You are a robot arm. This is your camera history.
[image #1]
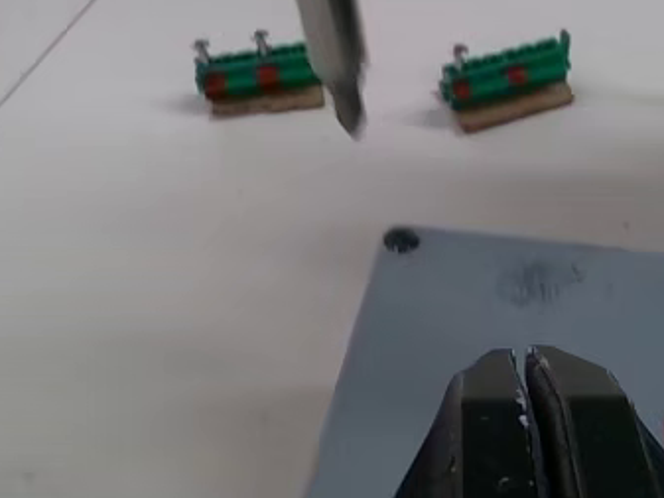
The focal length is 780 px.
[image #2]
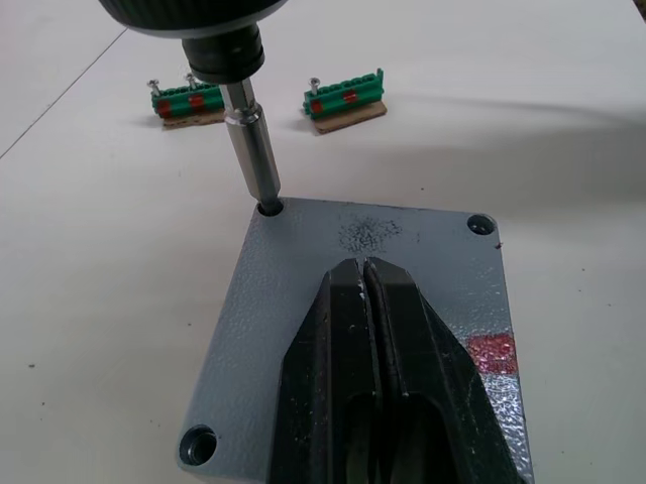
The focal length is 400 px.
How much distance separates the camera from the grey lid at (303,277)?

Somewhere near 4.1 in.

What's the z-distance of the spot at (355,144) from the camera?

8.8 in.

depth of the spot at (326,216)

Looks like 4.6 in.

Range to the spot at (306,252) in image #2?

I'd say 4.3 in.

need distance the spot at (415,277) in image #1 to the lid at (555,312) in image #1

Looks like 1.3 in.

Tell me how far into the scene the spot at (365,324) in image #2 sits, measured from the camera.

2.9 in from the camera.

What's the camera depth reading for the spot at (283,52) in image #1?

The depth is 11.6 in.

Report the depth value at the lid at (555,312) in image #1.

5.7 in from the camera.

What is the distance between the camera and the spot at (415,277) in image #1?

Estimated at 6.5 in.

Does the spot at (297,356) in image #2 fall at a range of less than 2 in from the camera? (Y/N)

N

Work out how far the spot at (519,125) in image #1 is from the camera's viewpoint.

Somewhere near 10.9 in.

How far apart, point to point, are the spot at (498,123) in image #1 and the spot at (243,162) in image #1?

3.6 in or so.

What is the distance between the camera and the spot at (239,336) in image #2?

It's about 3.7 in away.

